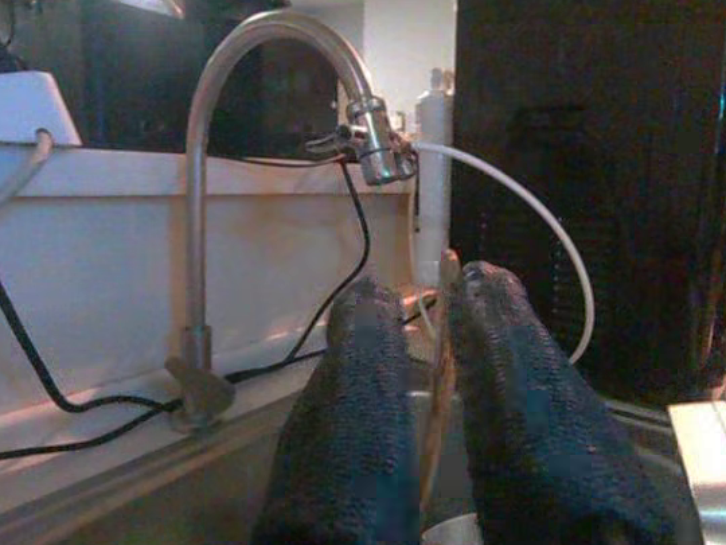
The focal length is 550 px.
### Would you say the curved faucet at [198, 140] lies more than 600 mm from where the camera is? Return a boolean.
False

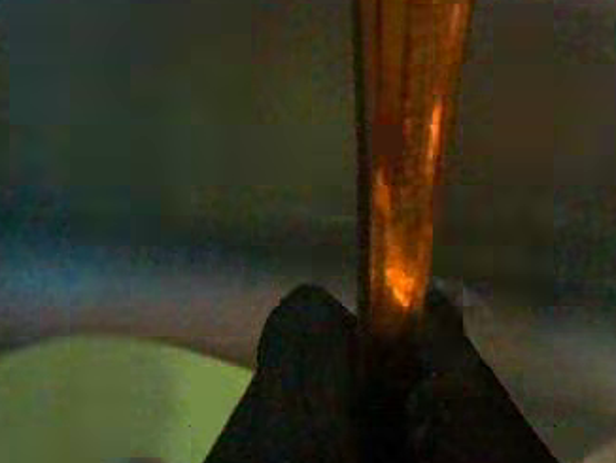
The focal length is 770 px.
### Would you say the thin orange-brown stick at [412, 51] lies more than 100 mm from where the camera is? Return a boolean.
False

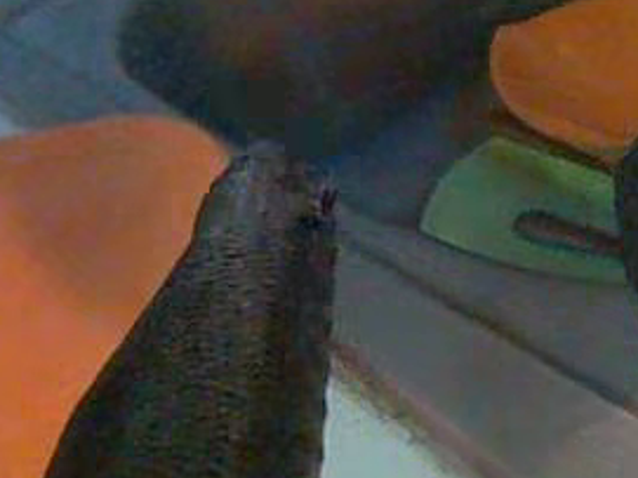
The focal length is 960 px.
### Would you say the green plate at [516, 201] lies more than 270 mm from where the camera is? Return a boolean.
True

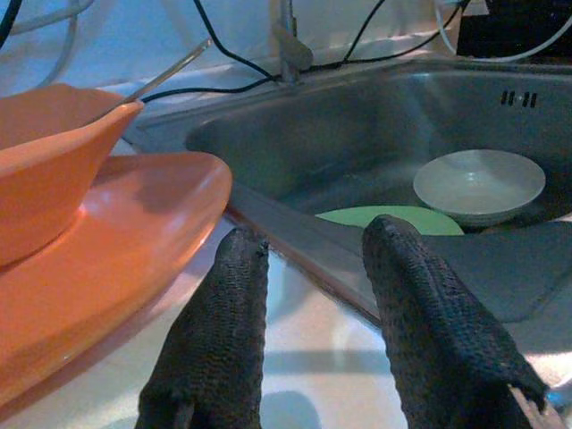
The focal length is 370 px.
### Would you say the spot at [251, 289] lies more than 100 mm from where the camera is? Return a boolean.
False

